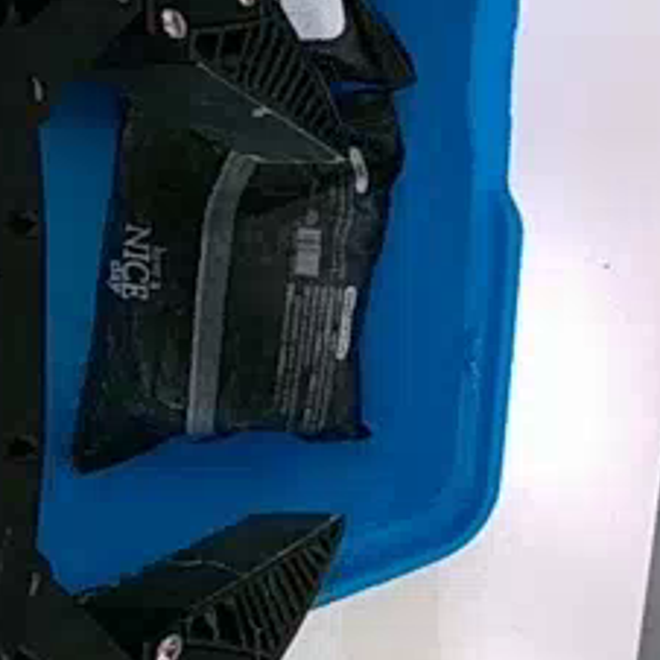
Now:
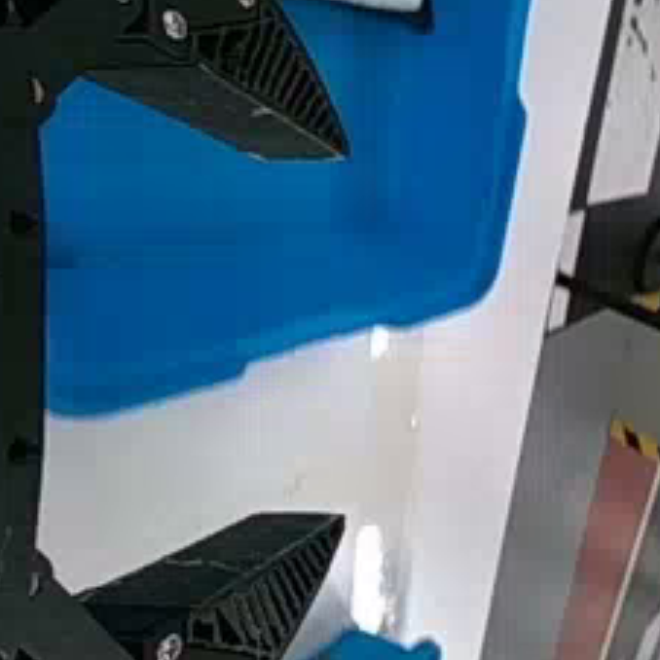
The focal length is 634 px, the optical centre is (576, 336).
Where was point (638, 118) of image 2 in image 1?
out of view
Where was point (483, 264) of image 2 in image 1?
[460, 488]
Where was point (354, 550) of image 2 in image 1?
out of view
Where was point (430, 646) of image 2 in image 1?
out of view
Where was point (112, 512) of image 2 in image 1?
out of view
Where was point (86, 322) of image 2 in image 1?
out of view
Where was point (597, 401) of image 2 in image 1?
out of view
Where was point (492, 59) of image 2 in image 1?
[447, 147]
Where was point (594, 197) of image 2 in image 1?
out of view
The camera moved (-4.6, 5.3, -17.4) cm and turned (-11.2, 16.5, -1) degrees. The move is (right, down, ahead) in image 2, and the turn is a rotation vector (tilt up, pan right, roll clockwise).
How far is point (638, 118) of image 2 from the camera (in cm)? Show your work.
Same point in image 1: out of view, so can't triangulate
Depth ~ 208.7 cm
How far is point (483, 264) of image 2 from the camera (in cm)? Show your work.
Same point in image 1: (460, 488)
Lens distortion: small
Without the rotation = (460, 488) rotated by (11.2, -16.5, 1) degrees = (259, 365)
Parallax in x = 259 - 483 = -224 px
Pixels from centre = 259 - 576 = -317 px
Depth = (focal length * move right - pixels from centre * move ahead) / parallax = (634 * (-4.6) - (-317) * (-17.4)) / (-224) = (-2916.4 - 5515.8) / (-224) = -8432.2 / (-224) = 37.6 cm
